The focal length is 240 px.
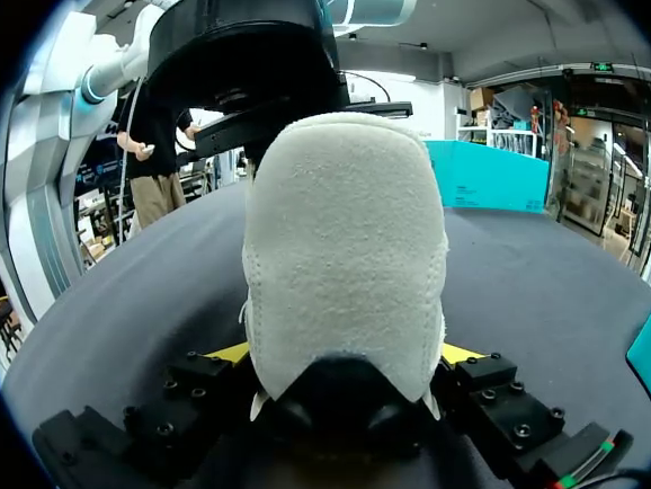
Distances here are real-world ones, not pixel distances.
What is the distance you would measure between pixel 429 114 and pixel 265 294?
17.766ft

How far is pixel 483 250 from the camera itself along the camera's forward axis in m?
0.244

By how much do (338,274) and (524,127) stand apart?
3.748m

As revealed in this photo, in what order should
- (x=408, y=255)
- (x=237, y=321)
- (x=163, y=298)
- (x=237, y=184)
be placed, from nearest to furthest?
(x=408, y=255)
(x=237, y=321)
(x=163, y=298)
(x=237, y=184)

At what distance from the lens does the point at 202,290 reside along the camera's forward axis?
19.9 centimetres

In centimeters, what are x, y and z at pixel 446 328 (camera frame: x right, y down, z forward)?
(8.2, 5.7, 13.9)

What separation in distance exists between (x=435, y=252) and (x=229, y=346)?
0.450 ft

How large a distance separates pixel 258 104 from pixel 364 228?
94 mm

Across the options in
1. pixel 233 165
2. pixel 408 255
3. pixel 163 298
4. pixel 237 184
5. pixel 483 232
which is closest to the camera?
pixel 408 255

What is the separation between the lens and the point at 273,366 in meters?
0.066

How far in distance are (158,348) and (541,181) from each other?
715 mm

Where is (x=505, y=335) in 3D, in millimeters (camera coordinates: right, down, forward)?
(125, 63, 121)

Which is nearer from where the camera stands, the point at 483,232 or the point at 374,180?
the point at 374,180

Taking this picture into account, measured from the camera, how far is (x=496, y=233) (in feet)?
0.952

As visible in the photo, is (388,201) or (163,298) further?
(163,298)

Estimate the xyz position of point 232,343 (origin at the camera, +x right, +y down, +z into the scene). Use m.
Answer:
(-0.063, 0.065, 0.140)

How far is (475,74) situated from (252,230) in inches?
216.73

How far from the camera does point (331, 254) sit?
62 millimetres

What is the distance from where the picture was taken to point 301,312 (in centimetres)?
6.3

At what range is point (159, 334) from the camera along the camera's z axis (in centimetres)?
14.3

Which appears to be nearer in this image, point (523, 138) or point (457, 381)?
point (457, 381)

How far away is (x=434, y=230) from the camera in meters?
0.063

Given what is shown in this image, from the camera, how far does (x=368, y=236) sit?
0.201ft
